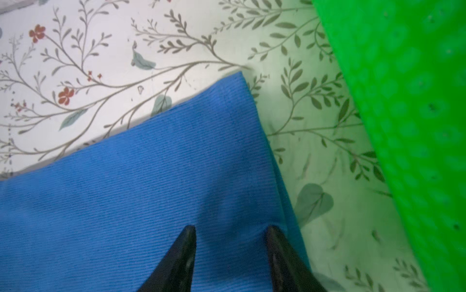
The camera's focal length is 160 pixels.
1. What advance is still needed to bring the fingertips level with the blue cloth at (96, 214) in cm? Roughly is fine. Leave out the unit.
2
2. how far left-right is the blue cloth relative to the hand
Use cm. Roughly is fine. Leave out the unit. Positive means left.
10
